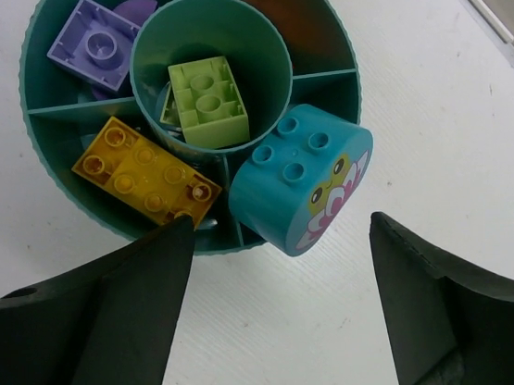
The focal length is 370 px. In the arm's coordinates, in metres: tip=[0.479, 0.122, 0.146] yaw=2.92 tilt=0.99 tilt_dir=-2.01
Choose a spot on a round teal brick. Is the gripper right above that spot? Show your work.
Round teal brick: pixel (297, 177)
Spot straight below the gripper: (281, 222)
Offset right in the picture ≈ 0.003 m
Offset up in the picture ≈ 0.017 m
Picture right, in the arm's axes = (cos(yaw), sin(yaw)) = (cos(2.92), sin(2.92)) = (-0.976, 0.220)
Picture up, in the arm's axes = (-sin(yaw), cos(yaw)) = (-0.220, -0.976)
Move = offset right × picture right + offset up × picture up = 0.003 × (-0.976, 0.220) + 0.017 × (-0.220, -0.976) = (-0.007, -0.016) m
New position = tip + move = (0.479, 0.122) + (-0.007, -0.016) = (0.472, 0.106) m
Length of the move = √((-0.007)² + (-0.016)²) = 0.017 m
Lined up (within 0.02 m)? 0.017 < 0.02, so yes
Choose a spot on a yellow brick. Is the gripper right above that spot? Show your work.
Yellow brick: pixel (144, 172)
Spot straight below the gripper: (281, 222)
Offset right in the picture ≈ -0.055 m
Offset up in the picture ≈ 0.023 m
Picture right, in the arm's axes = (cos(yaw), sin(yaw)) = (cos(2.92), sin(2.92)) = (-0.976, 0.220)
Picture up, in the arm's axes = (-sin(yaw), cos(yaw)) = (-0.220, -0.976)
Move = offset right × picture right + offset up × picture up = -0.055 × (-0.976, 0.220) + 0.023 × (-0.220, -0.976) = (0.049, -0.035) m
New position = tip + move = (0.479, 0.122) + (0.049, -0.035) = (0.528, 0.087) m
Length of the move = √(0.049² + (-0.035)²) = 0.060 m
Lined up (within 0.02 m)? 0.060 ≥ 0.02, so no
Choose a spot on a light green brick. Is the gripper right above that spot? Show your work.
Light green brick: pixel (207, 100)
Spot straight below the gripper: (281, 222)
Offset right in the picture ≈ -0.027 m
Offset up in the picture ≈ 0.057 m
Picture right, in the arm's axes = (cos(yaw), sin(yaw)) = (cos(2.92), sin(2.92)) = (-0.976, 0.220)
Picture up, in the arm's axes = (-sin(yaw), cos(yaw)) = (-0.220, -0.976)
Move = offset right × picture right + offset up × picture up = -0.027 × (-0.976, 0.220) + 0.057 × (-0.220, -0.976) = (0.014, -0.062) m
New position = tip + move = (0.479, 0.122) + (0.014, -0.062) = (0.493, 0.060) m
Length of the move = √(0.014² + (-0.062)²) = 0.064 m
Lined up (within 0.02 m)? 0.064 ≥ 0.02, so no
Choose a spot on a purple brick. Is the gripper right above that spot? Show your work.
Purple brick: pixel (94, 43)
Spot straight below the gripper: (281, 222)
Offset right in the picture ≈ -0.078 m
Offset up in the picture ≈ 0.081 m
Picture right, in the arm's axes = (cos(yaw), sin(yaw)) = (cos(2.92), sin(2.92)) = (-0.976, 0.220)
Picture up, in the arm's axes = (-sin(yaw), cos(yaw)) = (-0.220, -0.976)
Move = offset right × picture right + offset up × picture up = -0.078 × (-0.976, 0.220) + 0.081 × (-0.220, -0.976) = (0.058, -0.096) m
New position = tip + move = (0.479, 0.122) + (0.058, -0.096) = (0.537, 0.026) m
Length of the move = √(0.058² + (-0.096)²) = 0.112 m
Lined up (within 0.02 m)? 0.112 ≥ 0.02, so no
